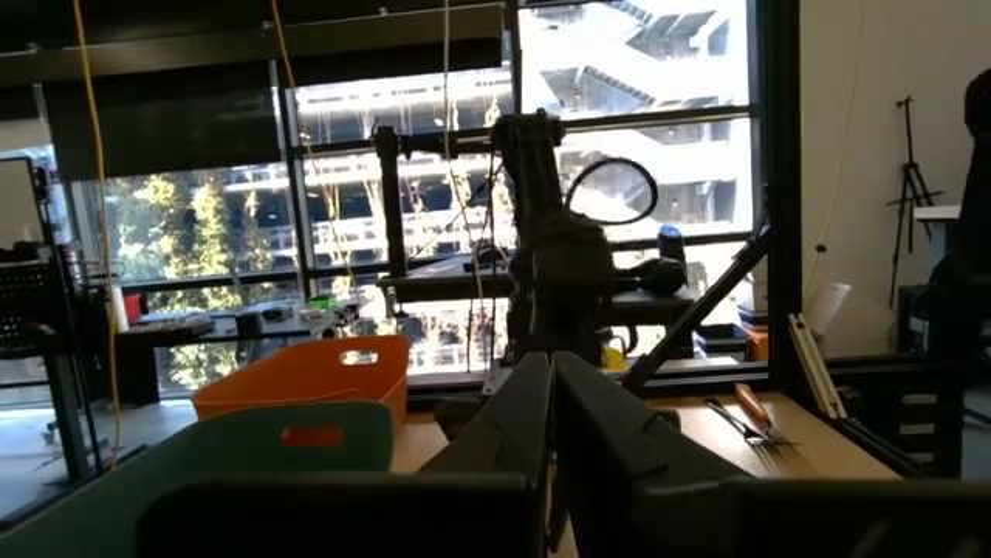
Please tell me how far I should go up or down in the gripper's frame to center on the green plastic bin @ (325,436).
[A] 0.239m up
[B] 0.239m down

B

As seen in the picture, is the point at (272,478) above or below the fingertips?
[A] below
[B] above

A

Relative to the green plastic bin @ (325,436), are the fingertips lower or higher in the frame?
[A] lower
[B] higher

B

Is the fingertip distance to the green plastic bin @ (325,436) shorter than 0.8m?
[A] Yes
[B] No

A

